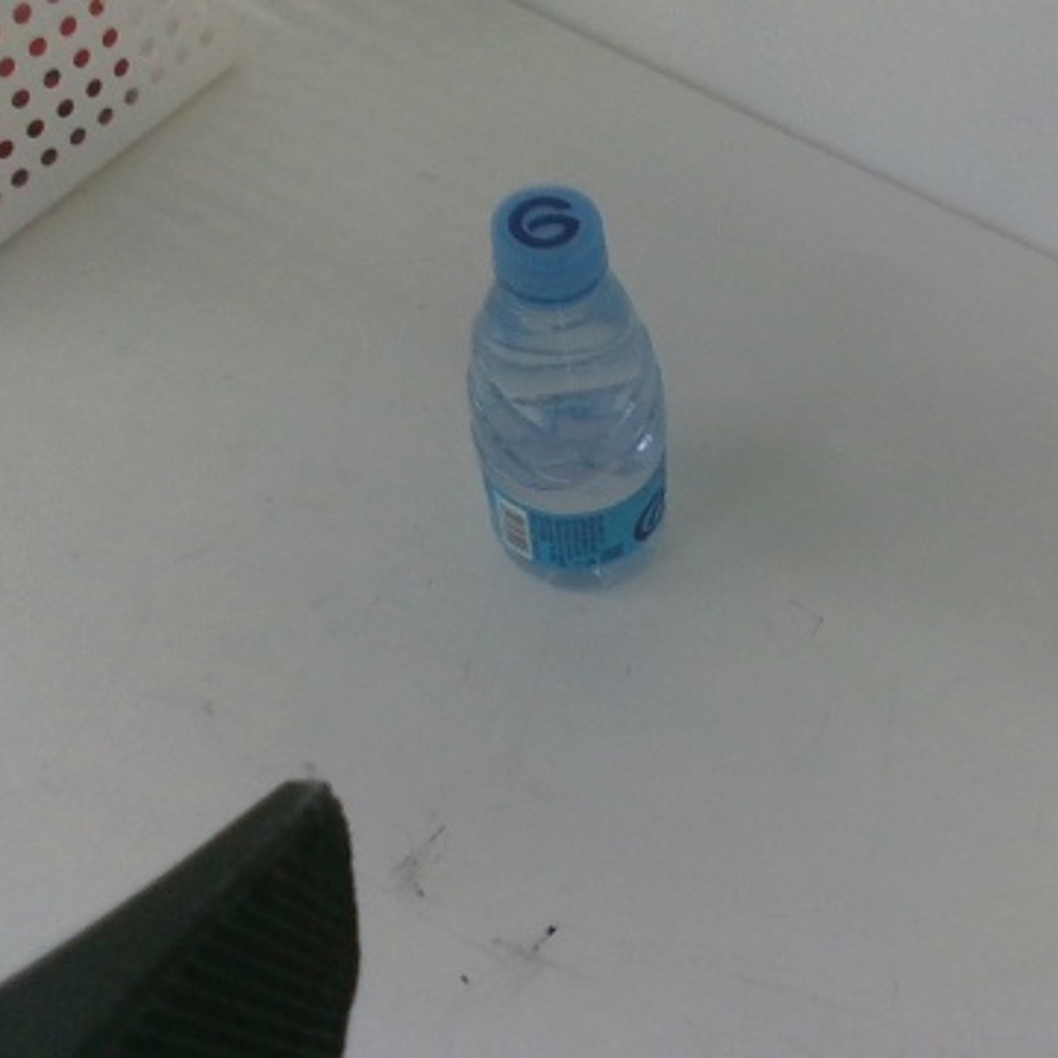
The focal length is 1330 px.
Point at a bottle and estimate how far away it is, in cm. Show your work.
Position in the image: (559, 377)
Edges: (468, 396), (658, 375)
Apparent size = sqrt((658 - 468)^2 + (396 - 375)^2) = 191 px
Real size: about 6.0 cm
Distance from the camera = focal length * real size / apparent size = 1330 * 6.0 / 191 = 41.8 cm
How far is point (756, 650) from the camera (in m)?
0.493
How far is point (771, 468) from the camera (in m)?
0.535
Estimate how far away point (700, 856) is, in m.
0.453
